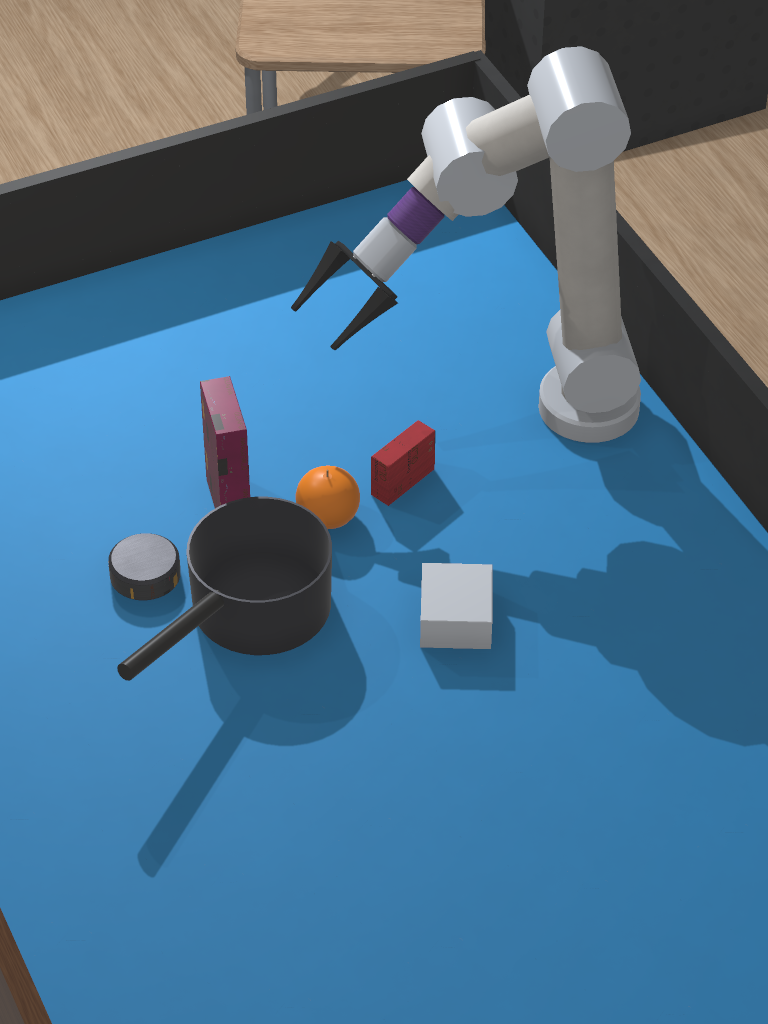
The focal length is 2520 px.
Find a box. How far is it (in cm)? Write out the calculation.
Pixel: (456, 606)
Endpoints: (456, 564), (456, 647)
Size in pixels = 647 - 564 = 83 px
Real size ~ 10.1 cm
Distance from the camera = focal length * real size / size in pixels = 2520 * 10.1 / 83 = 306.7 cm
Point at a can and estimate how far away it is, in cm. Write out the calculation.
Pixel: (144, 566)
Endpoints: (109, 569), (179, 563)
Size in pixels = sqrt((179 - 109)**2 + (569 - 563)**2) = 70 px
Real size ~ 8.3 cm
Distance from the camera = focal length * real size / size in pixels = 2520 * 8.3 / 70 = 298.8 cm
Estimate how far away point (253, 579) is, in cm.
302.6
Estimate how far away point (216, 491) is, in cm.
306.2
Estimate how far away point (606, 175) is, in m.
2.927
